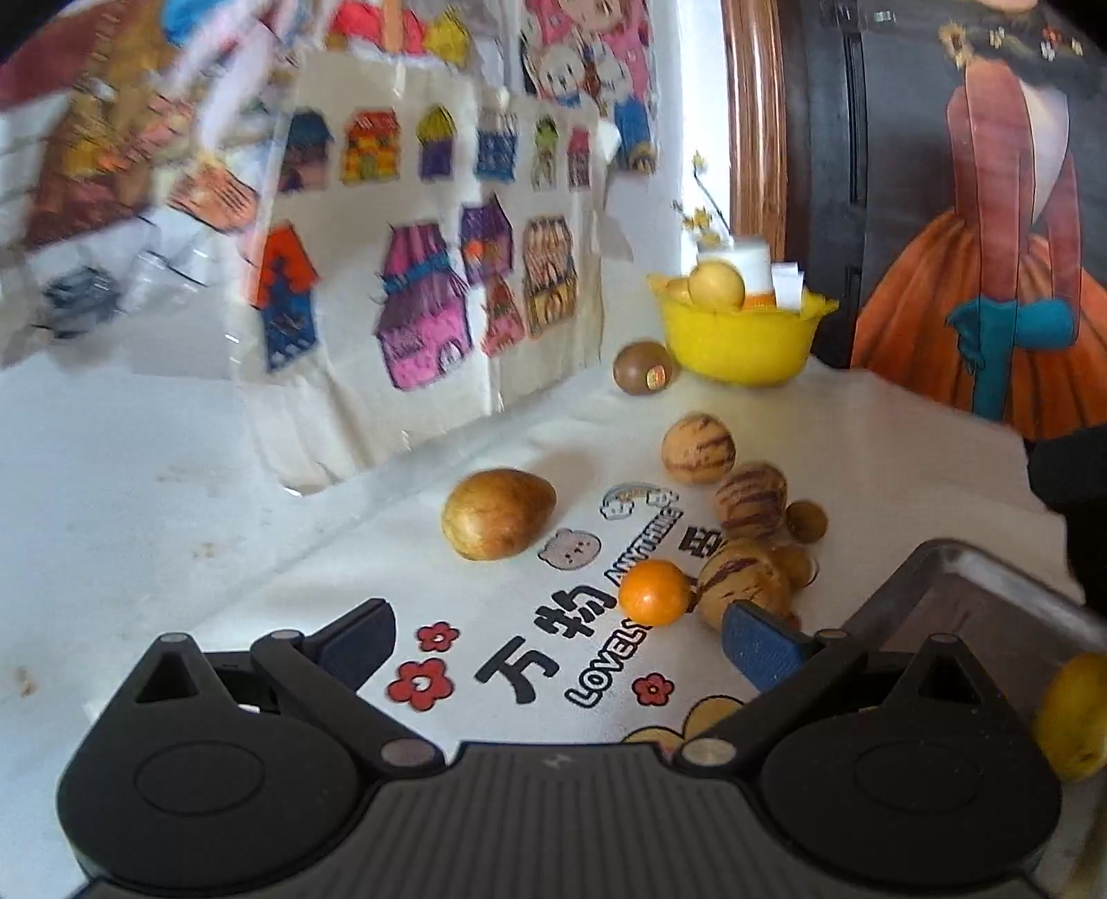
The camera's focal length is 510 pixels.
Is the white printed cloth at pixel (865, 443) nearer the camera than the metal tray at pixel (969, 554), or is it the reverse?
The metal tray

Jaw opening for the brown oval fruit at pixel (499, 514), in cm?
6.6 cm

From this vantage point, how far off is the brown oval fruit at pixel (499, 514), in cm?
27.4 cm

